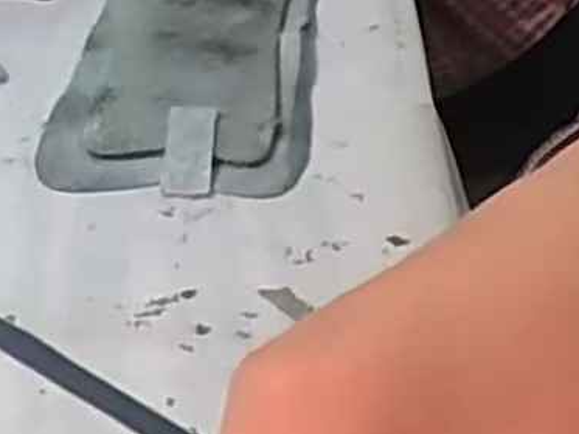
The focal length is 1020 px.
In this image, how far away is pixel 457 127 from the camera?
1026 mm

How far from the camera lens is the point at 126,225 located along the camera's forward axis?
348mm

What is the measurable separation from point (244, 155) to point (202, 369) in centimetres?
10.8

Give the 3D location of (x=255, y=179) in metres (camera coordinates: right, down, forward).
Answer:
(-0.013, -0.014, 0.370)

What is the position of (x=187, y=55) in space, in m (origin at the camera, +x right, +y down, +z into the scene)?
(-0.044, -0.070, 0.434)

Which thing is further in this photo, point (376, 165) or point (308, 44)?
point (308, 44)

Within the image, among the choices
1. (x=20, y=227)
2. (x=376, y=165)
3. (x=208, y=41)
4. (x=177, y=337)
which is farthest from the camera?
(x=208, y=41)

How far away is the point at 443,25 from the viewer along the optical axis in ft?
3.14

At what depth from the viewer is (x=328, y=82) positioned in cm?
42.5

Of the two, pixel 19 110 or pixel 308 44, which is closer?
pixel 19 110

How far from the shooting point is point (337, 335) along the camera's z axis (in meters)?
0.17

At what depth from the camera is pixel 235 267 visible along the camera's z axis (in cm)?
33.1

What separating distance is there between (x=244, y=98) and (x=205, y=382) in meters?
0.15

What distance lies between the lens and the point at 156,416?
282 mm

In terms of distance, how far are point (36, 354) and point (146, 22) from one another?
21.1cm

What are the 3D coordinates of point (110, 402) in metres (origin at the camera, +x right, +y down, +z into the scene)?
(-0.050, 0.052, 0.285)

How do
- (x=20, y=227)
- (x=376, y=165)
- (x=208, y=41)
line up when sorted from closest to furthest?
(x=20, y=227)
(x=376, y=165)
(x=208, y=41)

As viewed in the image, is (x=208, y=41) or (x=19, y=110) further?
(x=208, y=41)

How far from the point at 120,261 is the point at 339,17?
19.8cm

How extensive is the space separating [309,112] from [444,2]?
1.969ft

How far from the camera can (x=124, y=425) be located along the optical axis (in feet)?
0.91

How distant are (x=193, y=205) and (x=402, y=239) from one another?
0.240 feet

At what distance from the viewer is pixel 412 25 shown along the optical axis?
47.6 cm
